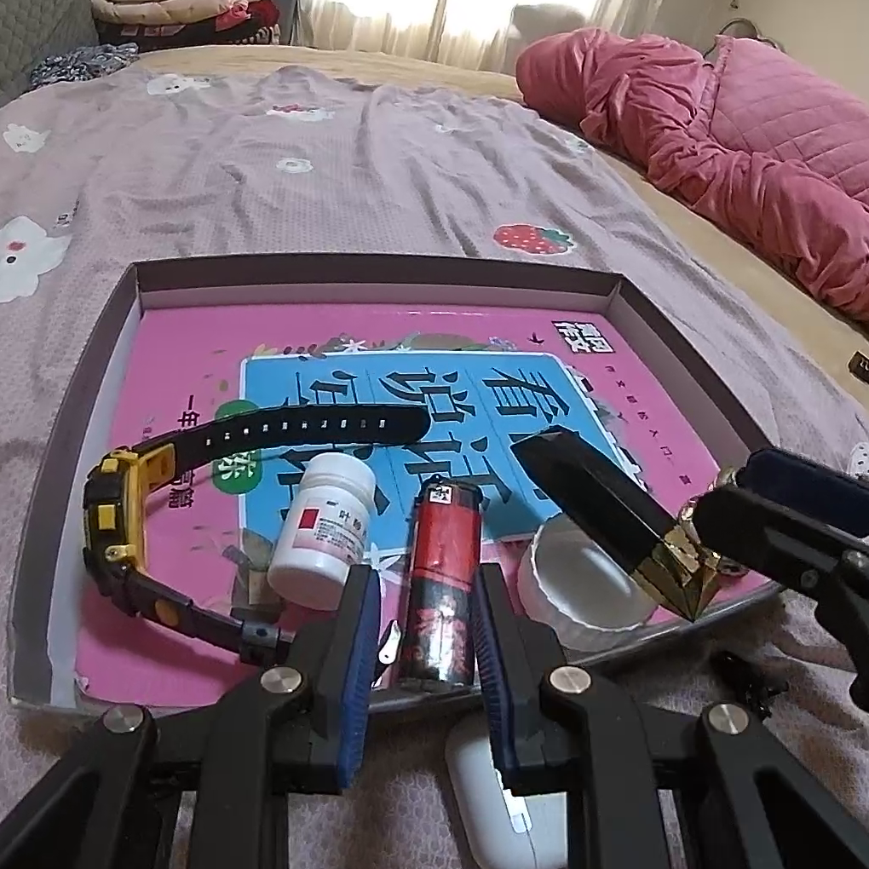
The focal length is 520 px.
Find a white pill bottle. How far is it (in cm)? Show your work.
Pixel: (323, 539)
Opposite edges: (287, 515), (367, 546)
Size in the image = √((367 - 287)² + (546 - 515)²) = 86 px
Actual size ≈ 2.6 cm
Distance from the camera = focal length · actual size / size in the image = 520 · 2.6 / 86 = 15.7 cm
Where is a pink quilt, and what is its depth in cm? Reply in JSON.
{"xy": [758, 143], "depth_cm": 65.8}
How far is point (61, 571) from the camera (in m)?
0.136
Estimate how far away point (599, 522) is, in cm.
16.4
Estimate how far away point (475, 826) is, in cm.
12.1
